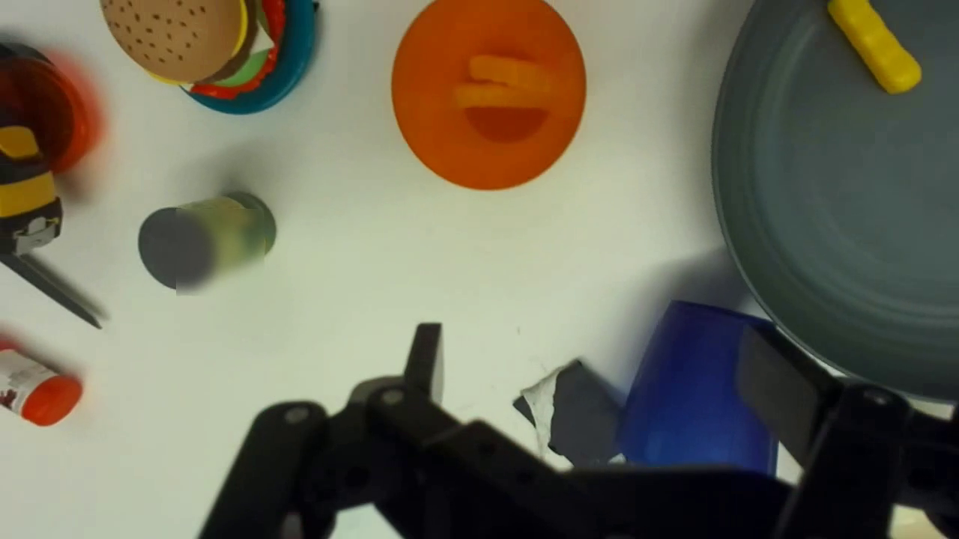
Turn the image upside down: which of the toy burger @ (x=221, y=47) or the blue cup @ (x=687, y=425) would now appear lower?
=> the toy burger
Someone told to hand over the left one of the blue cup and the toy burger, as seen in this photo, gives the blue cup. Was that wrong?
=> yes
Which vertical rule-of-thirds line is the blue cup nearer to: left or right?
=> right
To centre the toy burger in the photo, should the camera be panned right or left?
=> left
